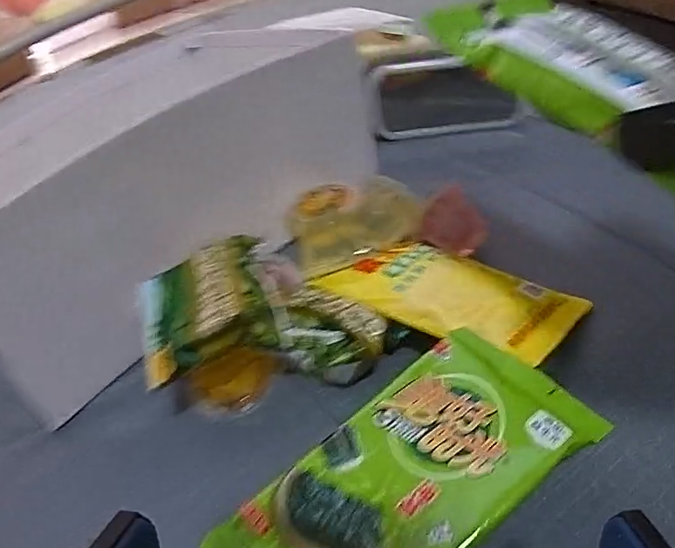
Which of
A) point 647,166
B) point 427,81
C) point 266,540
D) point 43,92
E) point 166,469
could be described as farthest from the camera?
point 43,92

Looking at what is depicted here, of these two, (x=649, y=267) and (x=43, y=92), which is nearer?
(x=649, y=267)

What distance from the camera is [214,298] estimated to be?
0.230 m

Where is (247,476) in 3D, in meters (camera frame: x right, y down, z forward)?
(-0.040, 0.086, 0.219)

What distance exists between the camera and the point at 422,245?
30.4 centimetres

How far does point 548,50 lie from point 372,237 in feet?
0.533

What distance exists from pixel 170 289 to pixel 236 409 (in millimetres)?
67

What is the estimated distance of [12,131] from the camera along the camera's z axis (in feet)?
1.193

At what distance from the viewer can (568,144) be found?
42.1 cm

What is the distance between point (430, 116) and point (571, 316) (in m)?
0.263

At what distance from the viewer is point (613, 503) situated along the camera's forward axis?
17.6 centimetres

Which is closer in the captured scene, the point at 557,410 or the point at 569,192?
the point at 557,410

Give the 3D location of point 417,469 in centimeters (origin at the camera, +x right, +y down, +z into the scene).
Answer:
(2.8, 7.0, 18.2)

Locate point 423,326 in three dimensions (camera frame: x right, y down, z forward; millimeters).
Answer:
(39, 24, 242)

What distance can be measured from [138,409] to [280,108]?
19.0 centimetres

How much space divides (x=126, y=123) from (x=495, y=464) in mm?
413

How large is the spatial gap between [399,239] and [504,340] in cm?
10.0

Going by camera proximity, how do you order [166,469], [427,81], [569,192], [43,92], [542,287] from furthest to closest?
[43,92], [427,81], [569,192], [542,287], [166,469]

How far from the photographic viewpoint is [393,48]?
18.30 inches

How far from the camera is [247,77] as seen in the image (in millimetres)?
287

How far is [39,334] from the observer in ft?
0.786

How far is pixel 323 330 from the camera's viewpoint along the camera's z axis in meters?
0.248

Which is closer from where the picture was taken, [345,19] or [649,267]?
[649,267]
